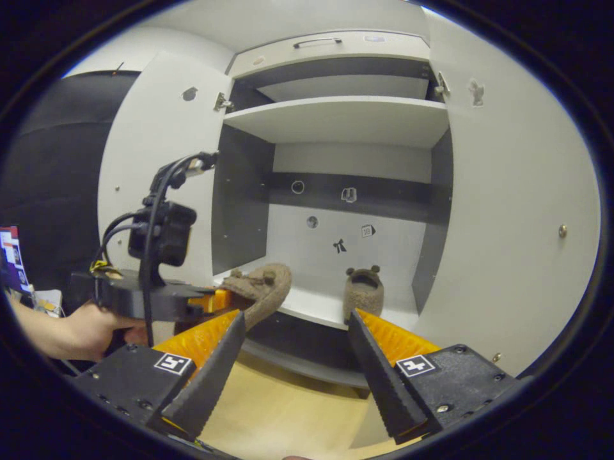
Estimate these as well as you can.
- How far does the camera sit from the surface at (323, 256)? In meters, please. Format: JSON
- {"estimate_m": 0.634}
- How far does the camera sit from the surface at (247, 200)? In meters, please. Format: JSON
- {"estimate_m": 0.573}
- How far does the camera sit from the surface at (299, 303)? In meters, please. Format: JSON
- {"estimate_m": 0.398}
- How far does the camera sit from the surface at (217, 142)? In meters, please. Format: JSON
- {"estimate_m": 0.408}
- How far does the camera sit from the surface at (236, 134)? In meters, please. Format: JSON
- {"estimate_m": 0.462}
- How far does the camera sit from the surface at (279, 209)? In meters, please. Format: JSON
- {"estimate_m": 0.677}
